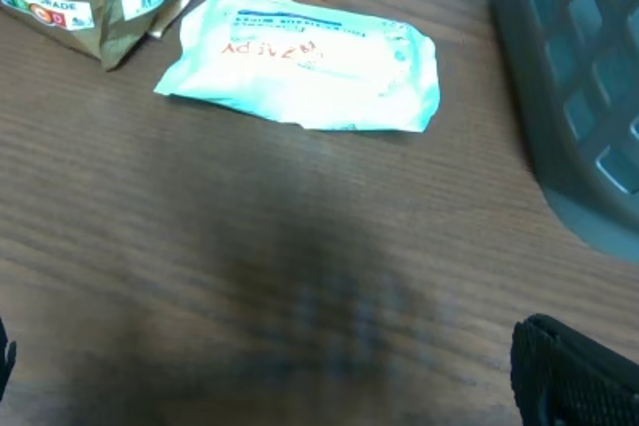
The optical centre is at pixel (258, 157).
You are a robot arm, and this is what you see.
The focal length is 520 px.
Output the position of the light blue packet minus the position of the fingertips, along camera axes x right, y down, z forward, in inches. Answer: (1.1, -2.9, 5.5)
